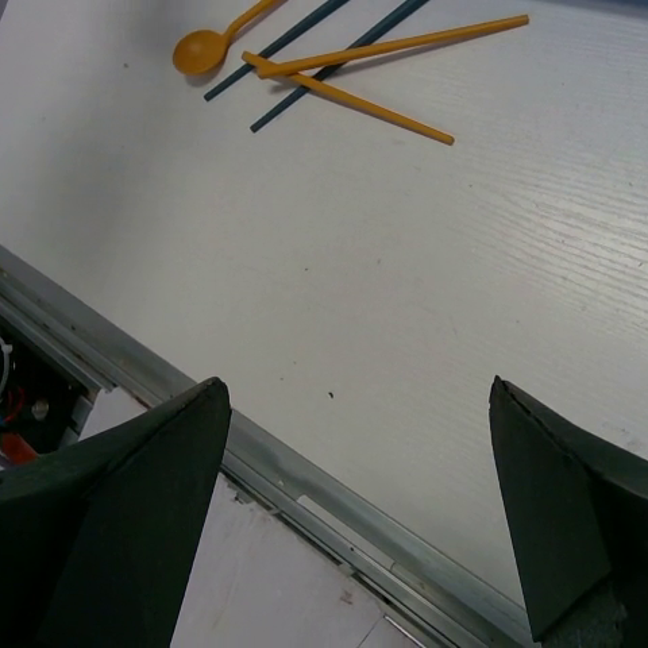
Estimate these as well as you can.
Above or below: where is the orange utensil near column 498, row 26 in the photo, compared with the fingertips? above
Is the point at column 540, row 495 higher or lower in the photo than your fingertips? lower
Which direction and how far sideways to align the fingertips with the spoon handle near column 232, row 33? 4.5in left
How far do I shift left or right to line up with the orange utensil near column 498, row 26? 3.0in right
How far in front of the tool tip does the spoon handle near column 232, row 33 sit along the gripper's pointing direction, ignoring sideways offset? 14.3in
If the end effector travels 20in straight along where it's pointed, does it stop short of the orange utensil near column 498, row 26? no
